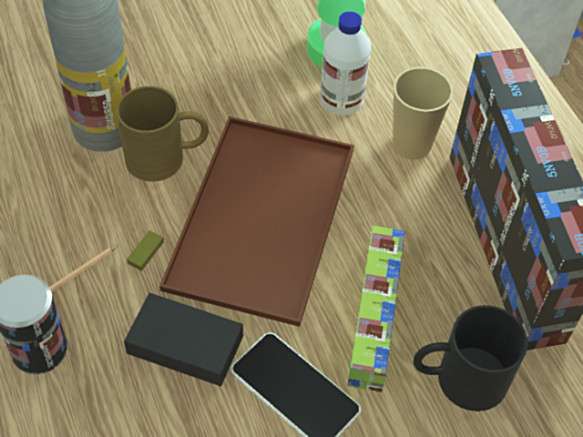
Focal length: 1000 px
Q: depth from camera for the point at (379, 157)
(in m)
A: Roughly 1.37 metres from the viewpoint.
Q: Compute the depth of the bottle at (345, 66) in camera coordinates. (in m)
A: Roughly 1.33 metres from the viewpoint.
Q: Checking: how far is the tray at (260, 221) from my camera right now in m?
A: 1.30 metres or so.
Q: In the actual world, the block at (145, 250) is how far from the bottle at (345, 66) in m?
A: The distance is about 0.36 metres.
Q: does the mug at (157, 145) sit further than 3 metres away from the lens
Reply YES or NO.
A: NO
